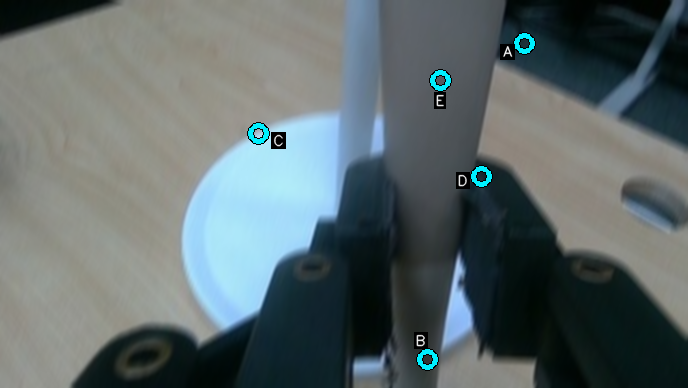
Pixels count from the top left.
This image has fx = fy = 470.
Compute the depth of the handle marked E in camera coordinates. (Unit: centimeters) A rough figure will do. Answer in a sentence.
The range from the camera to the handle marked E is 7 centimetres.
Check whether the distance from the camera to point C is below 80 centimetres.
Yes
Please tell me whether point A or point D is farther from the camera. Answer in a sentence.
In terms of distance to the camera, between point A and point D the larger belongs to point A.
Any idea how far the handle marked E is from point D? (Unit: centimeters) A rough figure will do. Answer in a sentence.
From the handle marked E to point D it is 3 centimetres.
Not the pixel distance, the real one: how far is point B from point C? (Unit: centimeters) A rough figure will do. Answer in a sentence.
The 3D distance between point B and point C comes to 26 centimetres.
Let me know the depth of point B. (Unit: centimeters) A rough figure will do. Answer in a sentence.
In this image, the depth of point B is roughly 13 centimetres.
